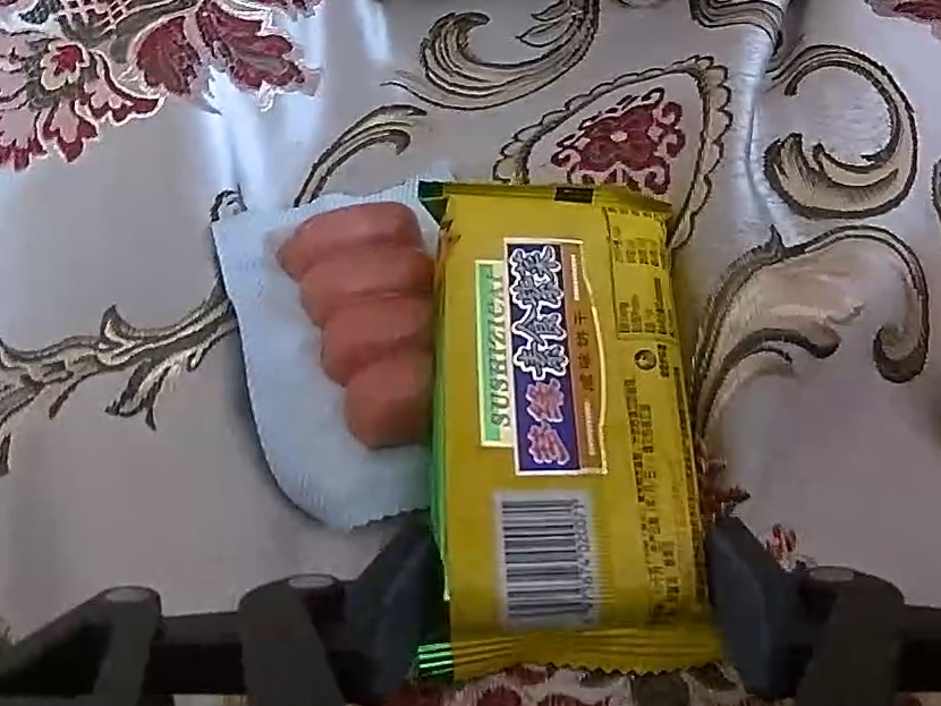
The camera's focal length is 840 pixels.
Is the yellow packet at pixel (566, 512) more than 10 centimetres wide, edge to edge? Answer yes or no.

no

